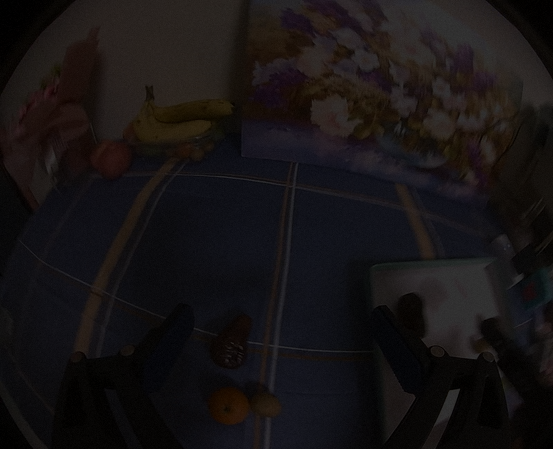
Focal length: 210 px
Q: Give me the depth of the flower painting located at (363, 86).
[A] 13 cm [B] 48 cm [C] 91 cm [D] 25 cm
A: D
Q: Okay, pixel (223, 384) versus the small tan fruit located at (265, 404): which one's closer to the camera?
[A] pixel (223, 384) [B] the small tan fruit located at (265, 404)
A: B
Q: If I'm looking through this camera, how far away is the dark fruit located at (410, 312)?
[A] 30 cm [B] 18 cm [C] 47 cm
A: B
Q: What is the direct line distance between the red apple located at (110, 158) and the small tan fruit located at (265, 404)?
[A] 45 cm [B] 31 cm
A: A
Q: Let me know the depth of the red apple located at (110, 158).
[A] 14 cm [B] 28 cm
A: B
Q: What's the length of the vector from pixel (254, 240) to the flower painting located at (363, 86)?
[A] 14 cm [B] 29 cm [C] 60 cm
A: B
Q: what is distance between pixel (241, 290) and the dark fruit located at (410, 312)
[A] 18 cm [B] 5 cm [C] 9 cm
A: A
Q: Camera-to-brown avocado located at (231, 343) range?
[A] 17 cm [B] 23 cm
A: A
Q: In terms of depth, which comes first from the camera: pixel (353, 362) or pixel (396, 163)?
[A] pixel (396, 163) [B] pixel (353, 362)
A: B
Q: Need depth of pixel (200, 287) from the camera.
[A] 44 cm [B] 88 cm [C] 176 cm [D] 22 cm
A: D
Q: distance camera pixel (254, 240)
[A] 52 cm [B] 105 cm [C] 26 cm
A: C
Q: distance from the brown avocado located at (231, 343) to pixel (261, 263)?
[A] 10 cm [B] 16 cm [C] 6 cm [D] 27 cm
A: A
